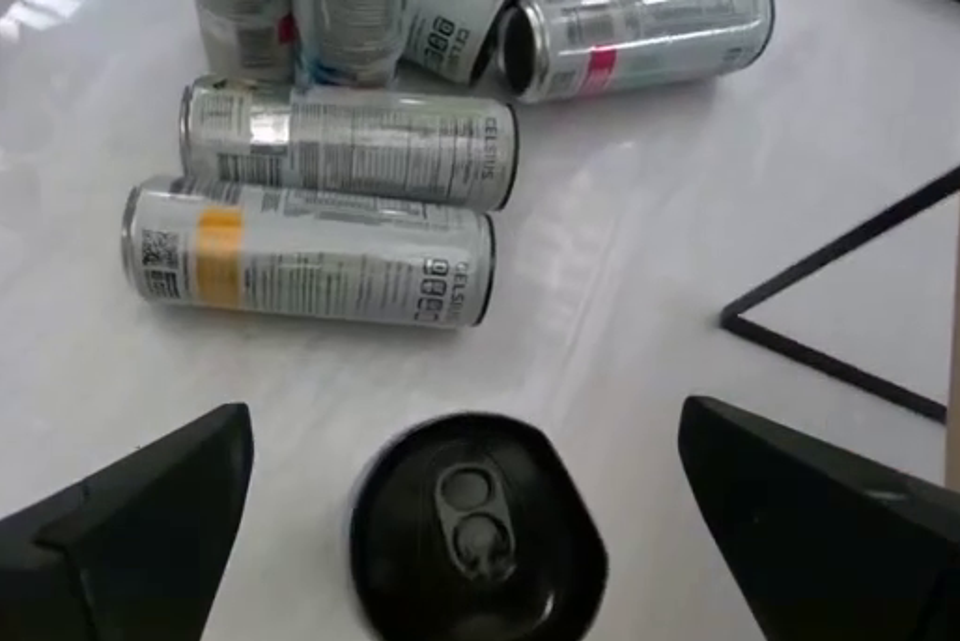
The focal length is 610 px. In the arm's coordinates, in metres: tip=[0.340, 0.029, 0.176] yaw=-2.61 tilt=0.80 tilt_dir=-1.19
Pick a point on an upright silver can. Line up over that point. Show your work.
Upright silver can: at (475, 542)
Going straight down, the gripper lands at: (443, 462)
Error right in the image ≈ 0.007 m
Error up in the image ≈ -0.016 m
Image right, in the arm's axes = (cos(yaw), sin(yaw)) = (cos(-2.61), sin(-2.61)) = (-0.862, -0.507)
Image up, in the arm's axes = (-sin(yaw), cos(yaw)) = (0.507, -0.862)
Move = error right * image right + error up * image up = 0.007 * (-0.862, -0.507) + (-0.016) * (0.507, -0.862) = (-0.014, 0.010) m
Target = tip + move = (0.340, 0.029) + (-0.014, 0.010) = (0.326, 0.039) m
Length of the move = sqrt((-0.014)^2 + 0.010^2) = 0.017 m
Lined up before the move (within 0.02 m)? 0.017 < 0.02, so yes
